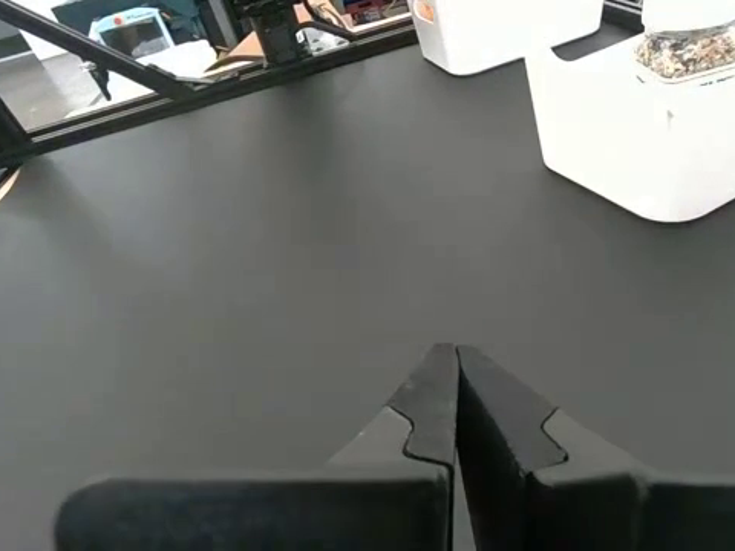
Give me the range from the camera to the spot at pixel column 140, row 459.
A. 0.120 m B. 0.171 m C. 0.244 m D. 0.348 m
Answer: C. 0.244 m
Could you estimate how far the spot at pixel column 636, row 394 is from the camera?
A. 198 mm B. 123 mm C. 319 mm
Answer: A. 198 mm
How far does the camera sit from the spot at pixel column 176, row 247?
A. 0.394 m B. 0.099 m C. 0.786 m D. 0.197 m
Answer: A. 0.394 m
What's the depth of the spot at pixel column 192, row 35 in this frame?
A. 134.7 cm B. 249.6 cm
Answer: B. 249.6 cm
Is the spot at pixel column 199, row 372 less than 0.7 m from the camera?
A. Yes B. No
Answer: A. Yes
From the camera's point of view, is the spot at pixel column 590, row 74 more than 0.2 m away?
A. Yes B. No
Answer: A. Yes
